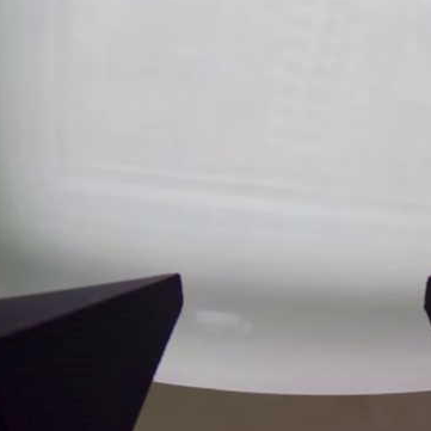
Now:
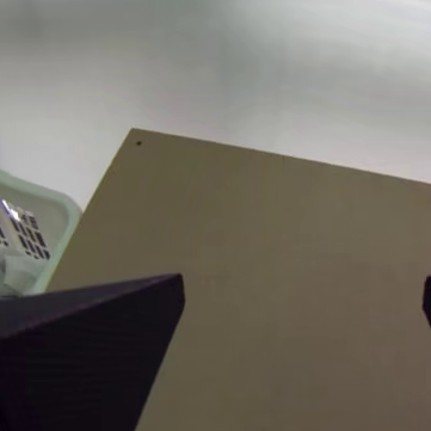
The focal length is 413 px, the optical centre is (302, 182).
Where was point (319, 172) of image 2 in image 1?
hidden
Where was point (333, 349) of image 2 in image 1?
out of view
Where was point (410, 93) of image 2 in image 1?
hidden
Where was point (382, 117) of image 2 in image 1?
hidden
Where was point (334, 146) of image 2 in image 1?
hidden
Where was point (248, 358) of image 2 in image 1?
out of view
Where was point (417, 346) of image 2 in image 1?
out of view
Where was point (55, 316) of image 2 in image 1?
on the gripper
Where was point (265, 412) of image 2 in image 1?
out of view
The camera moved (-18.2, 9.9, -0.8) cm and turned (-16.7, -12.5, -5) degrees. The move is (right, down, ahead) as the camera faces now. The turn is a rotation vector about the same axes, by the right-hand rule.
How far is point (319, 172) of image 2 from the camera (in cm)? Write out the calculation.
In image 1: hidden, so can't triangulate
Estimated depth ≈ 52.4 cm
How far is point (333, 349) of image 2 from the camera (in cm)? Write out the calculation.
In image 1: out of view, so can't triangulate
Estimated depth ≈ 37.3 cm
